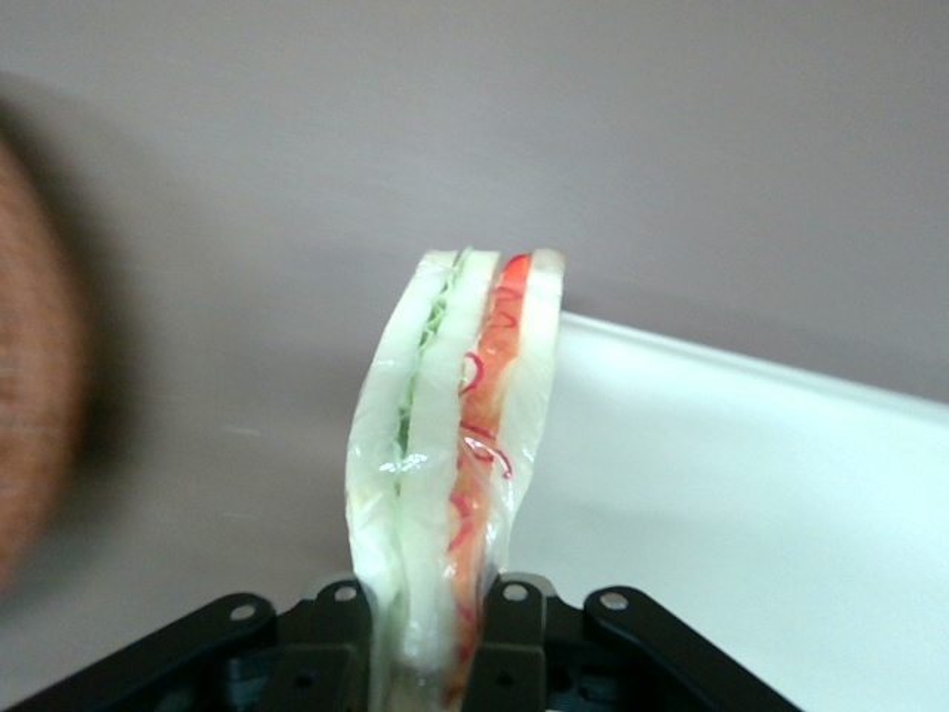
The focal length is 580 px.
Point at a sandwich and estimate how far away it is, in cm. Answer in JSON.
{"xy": [452, 475], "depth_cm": 12.5}
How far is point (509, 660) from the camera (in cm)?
9.0
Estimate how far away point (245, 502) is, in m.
0.28
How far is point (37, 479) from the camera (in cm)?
22.4
